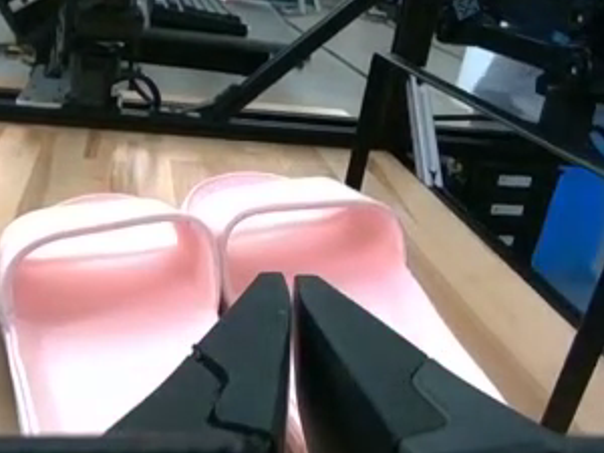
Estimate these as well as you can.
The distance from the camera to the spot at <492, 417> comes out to 0.064 m.
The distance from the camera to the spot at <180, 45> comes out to 1.059 m.
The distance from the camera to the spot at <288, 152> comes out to 0.803 m.
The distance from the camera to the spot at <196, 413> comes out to 0.062 m.
